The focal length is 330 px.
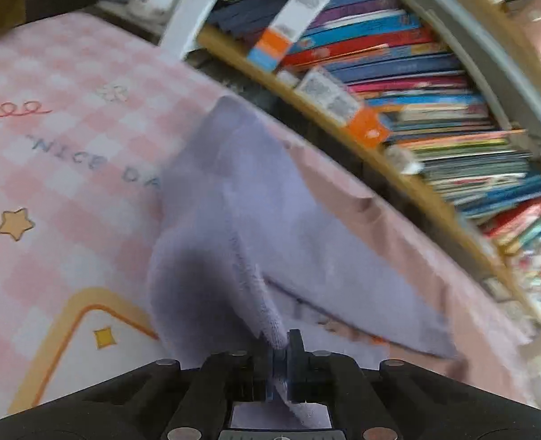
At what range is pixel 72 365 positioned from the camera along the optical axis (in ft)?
0.472

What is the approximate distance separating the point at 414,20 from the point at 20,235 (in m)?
0.525

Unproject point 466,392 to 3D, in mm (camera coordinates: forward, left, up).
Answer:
(65, -49, -42)

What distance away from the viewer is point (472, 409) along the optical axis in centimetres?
5.7

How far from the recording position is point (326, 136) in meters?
0.651

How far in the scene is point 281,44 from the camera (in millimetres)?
419

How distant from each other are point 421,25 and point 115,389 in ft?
1.761

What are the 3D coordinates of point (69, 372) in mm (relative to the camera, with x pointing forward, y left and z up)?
(140, 108, -77)

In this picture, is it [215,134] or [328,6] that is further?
[328,6]

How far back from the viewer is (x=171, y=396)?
76 mm

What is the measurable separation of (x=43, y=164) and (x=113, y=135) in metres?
0.074

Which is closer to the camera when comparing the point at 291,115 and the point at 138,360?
the point at 138,360

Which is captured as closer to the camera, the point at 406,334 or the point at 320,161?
the point at 406,334

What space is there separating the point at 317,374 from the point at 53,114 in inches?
11.61

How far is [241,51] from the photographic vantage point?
1.477 feet

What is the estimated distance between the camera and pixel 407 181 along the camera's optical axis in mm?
490

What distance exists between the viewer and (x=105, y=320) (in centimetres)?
17.1

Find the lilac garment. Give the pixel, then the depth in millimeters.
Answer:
(283, 235), 282 millimeters
